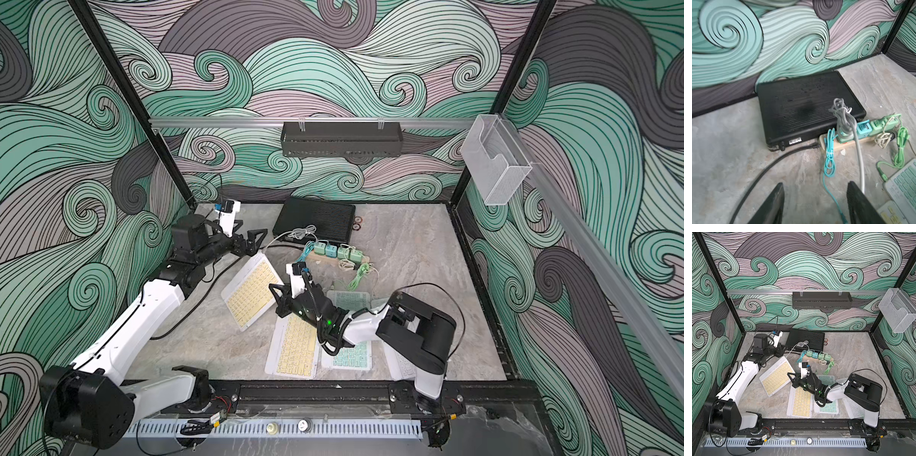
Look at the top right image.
lateral correction for the power strip at pixel (848, 144): right
the power strip at pixel (848, 144) approach depth from fingertips: 9 inches
